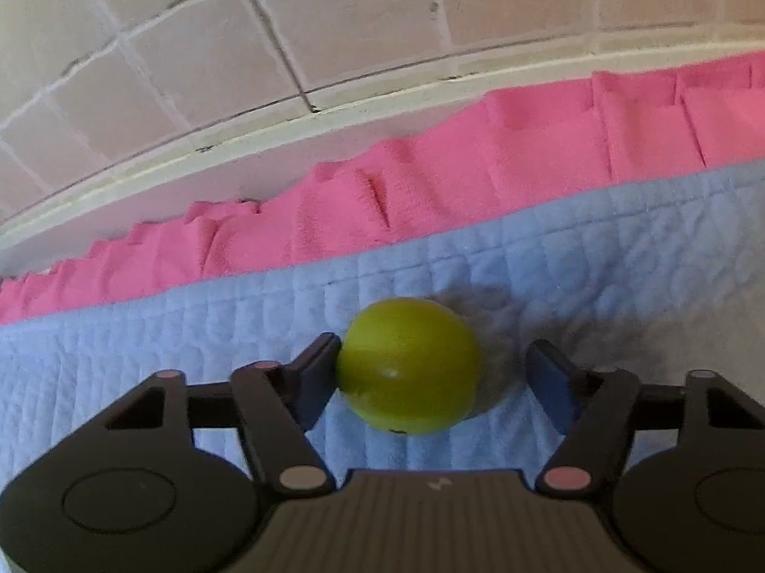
Give your best guess for how wide the green fruit is. In m, please. Answer in a sentence.
My estimate is 0.044 m.
Depth comparison between the green fruit and the blanket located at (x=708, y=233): which is farther? Answer in a sentence.
The blanket is further.
Compute the norm of the vector from the blanket to the green fruit located at (x=409, y=366). In m, please. Answer in a sentence.
The distance is about 0.127 m.
I want to know how far the pink frill is from the camera. In m, please. Tell me briefly.
Roughly 0.193 m.
